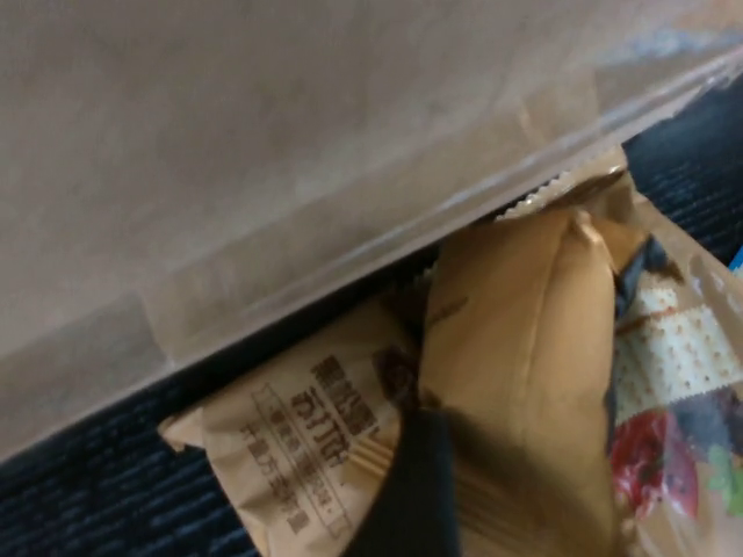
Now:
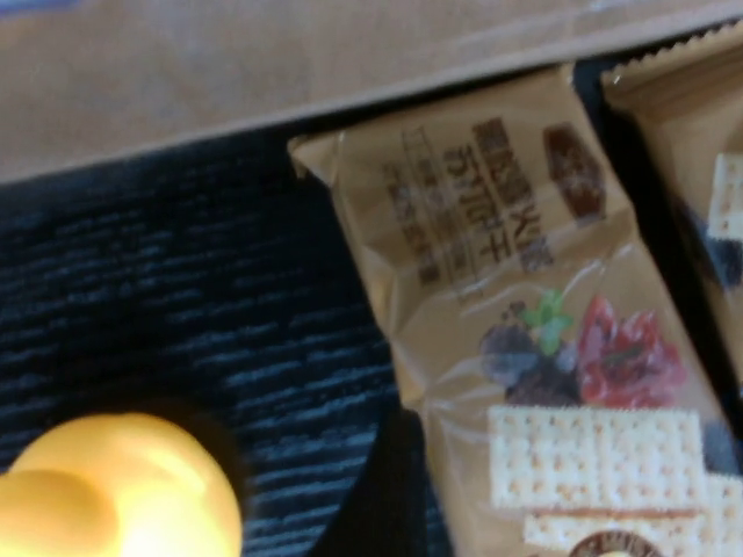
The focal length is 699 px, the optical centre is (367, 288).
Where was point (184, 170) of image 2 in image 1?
[88, 431]
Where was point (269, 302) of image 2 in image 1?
[187, 533]
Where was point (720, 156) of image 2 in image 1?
moved
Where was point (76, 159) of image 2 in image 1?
out of view
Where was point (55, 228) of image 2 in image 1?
out of view
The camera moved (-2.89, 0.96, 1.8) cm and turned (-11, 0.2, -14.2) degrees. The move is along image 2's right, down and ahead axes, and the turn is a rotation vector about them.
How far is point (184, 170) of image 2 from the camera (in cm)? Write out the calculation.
In image 1: (88, 431)
Lens distortion: small
Corrected for the turn = (88, 431) rotated by (11, -0.2, 14.2) degrees = (78, 224)
Parallax in x = 78 - 184 = -106 px
Pixels from centre = 78 - 367 = -289 px
Depth = (focal length · move right - pixels from centre · move ahead) / parallax = (699 · (-2.89) - (-289) · 1.8) / (-106) = (-2020.11 - (-520.2)) / (-106) = -1499.91 / (-106) = 14.2 cm
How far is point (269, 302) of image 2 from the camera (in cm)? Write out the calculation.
In image 1: (187, 533)
Lens distortion: small
Corrected for the turn = (187, 533) rotated by (11, -0.2, 14.2) degrees = (155, 343)
Parallax in x = 155 - 269 = -114 px
Pixels from centre = 155 - 367 = -212 px
Depth = (focal length · move right - pixels from centre · move ahead) / parallax = (699 · (-2.89) - (-212) · 1.8) / (-114) = (-2020.11 - (-381.6)) / (-114) = -1638.51 / (-114) = 14.4 cm
